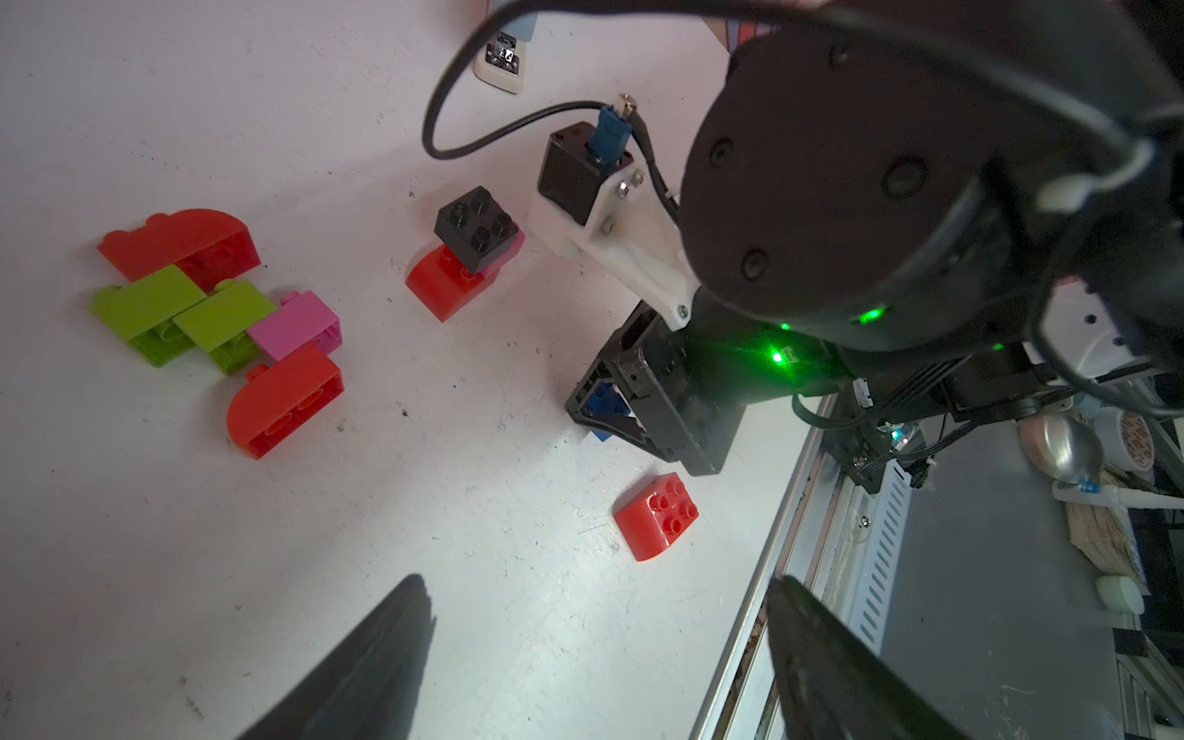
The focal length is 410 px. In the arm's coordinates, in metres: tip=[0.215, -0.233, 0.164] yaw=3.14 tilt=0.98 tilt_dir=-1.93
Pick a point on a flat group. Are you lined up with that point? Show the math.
Flat group: pixel (217, 313)
Spot straight below the gripper: (461, 578)
Gap right in the image ≈ -0.123 m
Gap up in the image ≈ 0.100 m
Image right, in the arm's axes = (cos(yaw), sin(yaw)) = (cos(3.14), sin(3.14)) = (-1.000, 0.002)
Image up, in the arm's axes = (-sin(yaw), cos(yaw)) = (-0.002, -1.000)
Move = gap right · image right + gap up · image up = -0.123 · (-1.000, 0.002) + 0.100 · (-0.002, -1.000) = (0.123, -0.100) m
Goal = tip + move = (0.215, -0.233) + (0.123, -0.100) = (0.338, -0.333) m
Distance to move = √(0.123² + (-0.100)²) = 0.159 m
Lined up (within 0.02 m)? 0.159 ≥ 0.02, so no
